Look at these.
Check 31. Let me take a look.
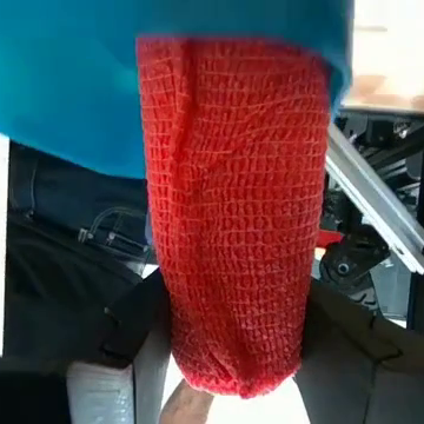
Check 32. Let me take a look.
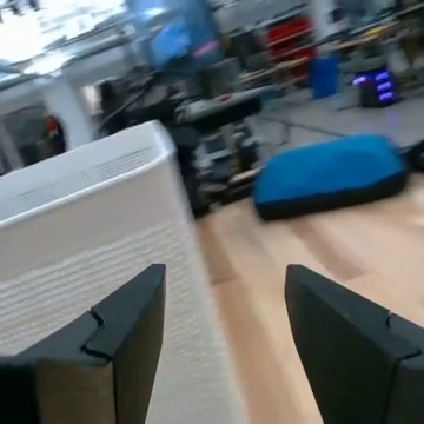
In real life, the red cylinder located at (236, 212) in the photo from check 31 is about seventy-five millimetres long.
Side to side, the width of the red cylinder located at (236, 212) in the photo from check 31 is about thirty-eight millimetres.
